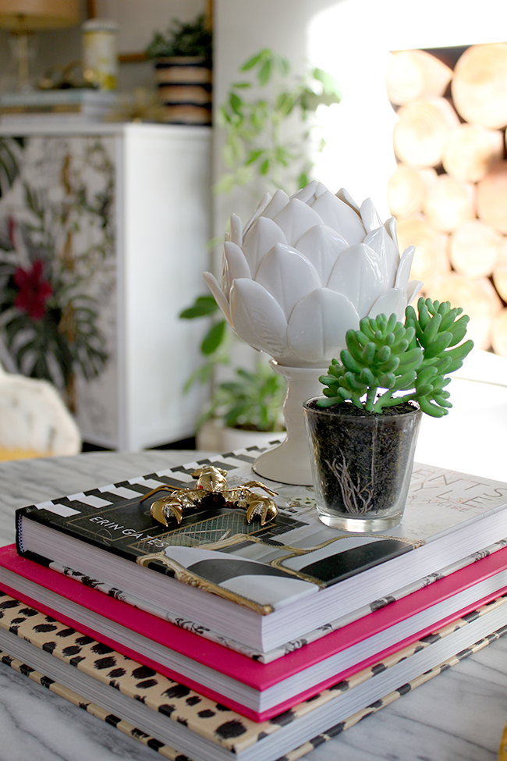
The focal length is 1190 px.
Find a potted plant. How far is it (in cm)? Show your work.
Pixel: (251, 164)
Edge pixels: (198, 445), (282, 58)
Apparent size = √((282 - 198)² + (445 - 58)²) = 396 px
Real size ≈ 78.4 cm
Distance = focal length × real size / apparent size = 1190 × 78.4 / 396 = 235.6 cm
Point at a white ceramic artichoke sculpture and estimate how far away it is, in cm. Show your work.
Pixel: (307, 294)
Edge pixels: (270, 477), (328, 191)
Apparent size = √((328 - 270)² + (477 - 191)²) = 292 px
Real size ≈ 21.5 cm
Distance = focal length × real size / apparent size = 1190 × 21.5 / 292 = 87.6 cm
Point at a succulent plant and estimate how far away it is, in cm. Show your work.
Pixel: (399, 360)
Edge pixels: (318, 400), (465, 332)
Apparent size = √((465 - 318)² + (400 - 332)²) = 162 px
Real size ≈ 10.7 cm
Distance = focal length × real size / apparent size = 1190 × 10.7 / 162 = 78.6 cm
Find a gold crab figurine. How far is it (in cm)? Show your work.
Pixel: (217, 492)
Edge pixels: (140, 499), (274, 495)
Apparent size = √((274 - 140)² + (499 - 495)²) = 134 px
Real size ≈ 9.3 cm
Distance = focal length × real size / apparent size = 1190 × 9.3 / 134 = 82.6 cm
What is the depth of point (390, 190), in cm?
193.0
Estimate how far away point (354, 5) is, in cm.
206.2
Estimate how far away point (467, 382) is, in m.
1.58
